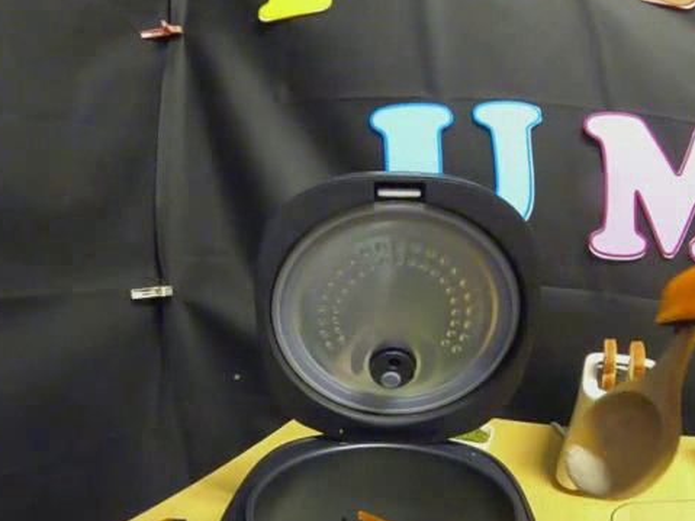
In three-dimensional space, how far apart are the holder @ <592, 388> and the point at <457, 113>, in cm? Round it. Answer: 59
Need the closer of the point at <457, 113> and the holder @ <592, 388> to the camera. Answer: holder @ <592, 388>
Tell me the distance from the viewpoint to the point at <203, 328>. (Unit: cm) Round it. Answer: 102
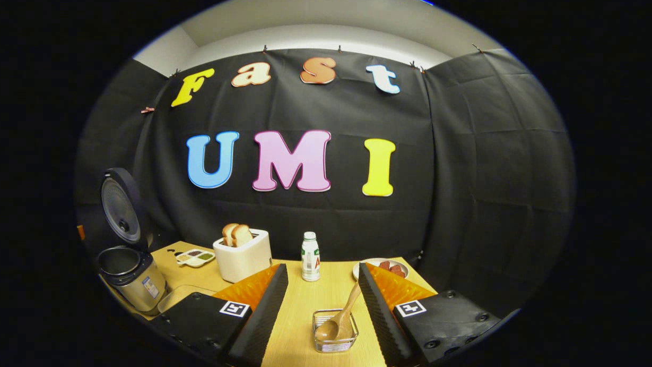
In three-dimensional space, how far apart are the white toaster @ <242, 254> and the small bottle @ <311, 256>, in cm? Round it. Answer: 22
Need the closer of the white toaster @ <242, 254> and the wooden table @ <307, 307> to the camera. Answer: wooden table
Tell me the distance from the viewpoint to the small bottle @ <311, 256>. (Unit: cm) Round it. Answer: 51
